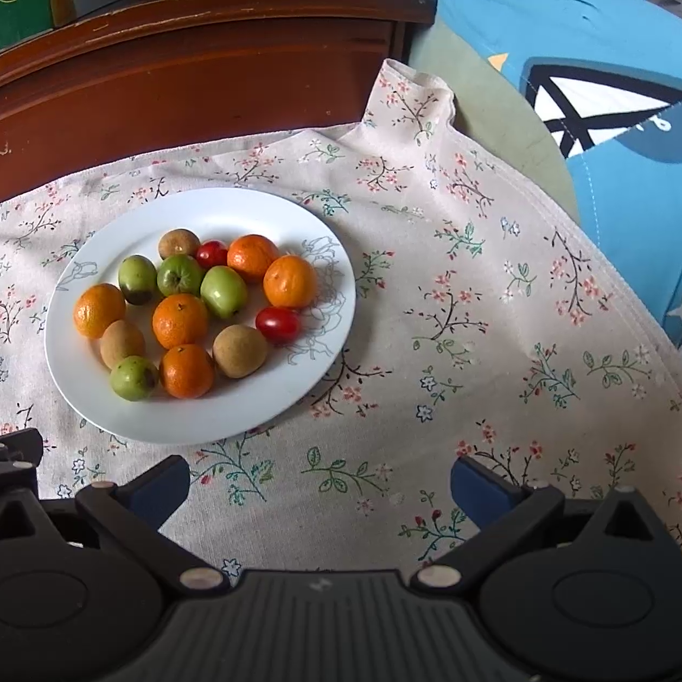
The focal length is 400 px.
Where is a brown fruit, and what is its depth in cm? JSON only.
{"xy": [238, 346], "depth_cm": 20.4}
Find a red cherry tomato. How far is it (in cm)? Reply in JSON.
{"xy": [278, 324], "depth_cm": 22.1}
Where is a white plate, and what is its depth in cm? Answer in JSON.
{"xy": [233, 407], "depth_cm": 20.5}
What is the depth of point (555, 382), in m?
0.229
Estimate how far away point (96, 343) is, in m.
0.223
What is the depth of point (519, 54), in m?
0.171
